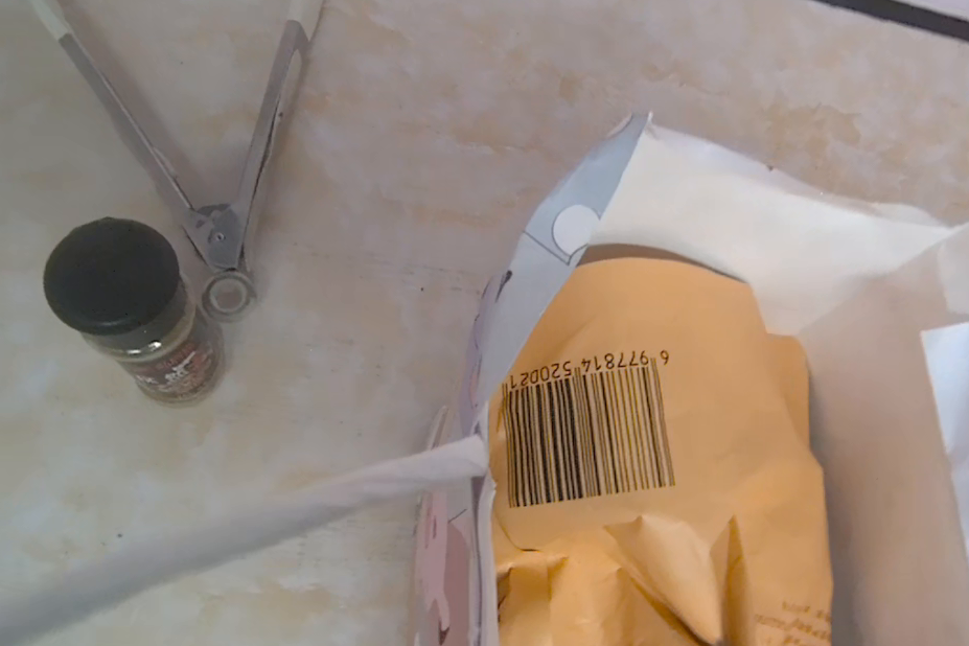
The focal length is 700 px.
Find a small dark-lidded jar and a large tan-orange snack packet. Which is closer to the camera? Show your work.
Small dark-lidded jar: at (115, 291), depth ≈ 24.3 cm
Large tan-orange snack packet: at (659, 474), depth ≈ 17.6 cm
Depths: 17.6 < 24.3
Closer: large tan-orange snack packet
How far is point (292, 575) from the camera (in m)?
0.325
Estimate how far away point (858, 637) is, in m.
0.214
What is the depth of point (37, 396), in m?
0.319
